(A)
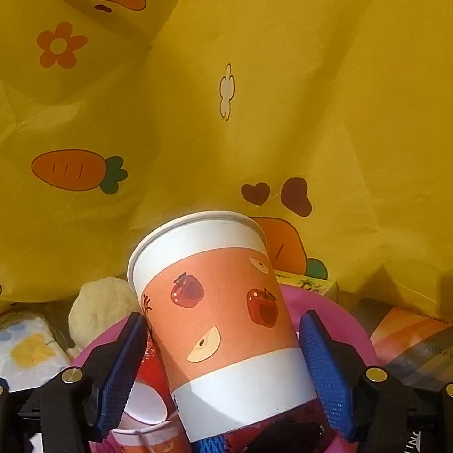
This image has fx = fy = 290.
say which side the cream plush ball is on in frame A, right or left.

left

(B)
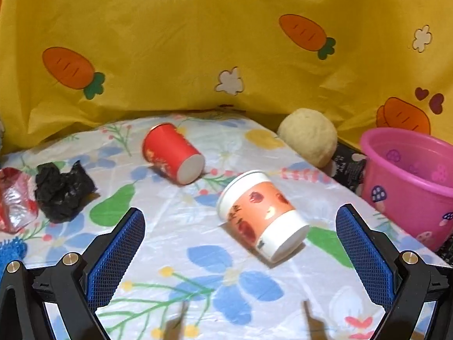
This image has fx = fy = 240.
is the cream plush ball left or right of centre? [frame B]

right

